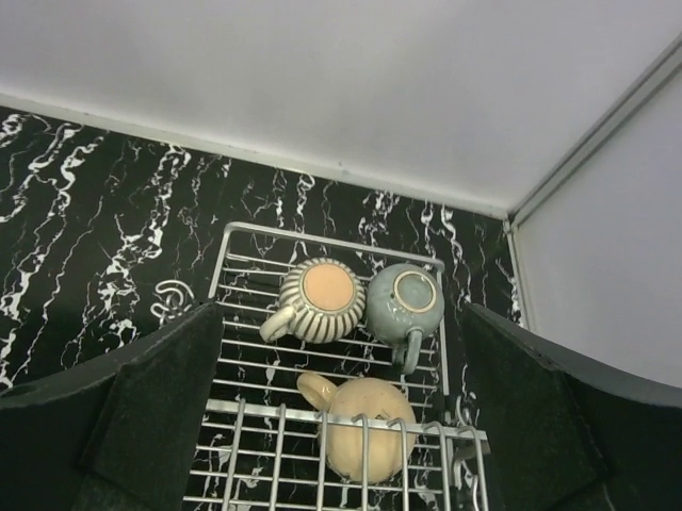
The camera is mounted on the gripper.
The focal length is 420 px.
Q: With scissors working down from the picture's top, which of the tan cup @ 375,398 or the grey-green cup @ 406,302 do they reach first?
[A] the tan cup
[B] the grey-green cup
A: B
Q: Which is safer from a crop that removes the top part of the photo, the grey-green cup @ 406,302 or the tan cup @ 375,398?
[A] the tan cup
[B] the grey-green cup
A: A
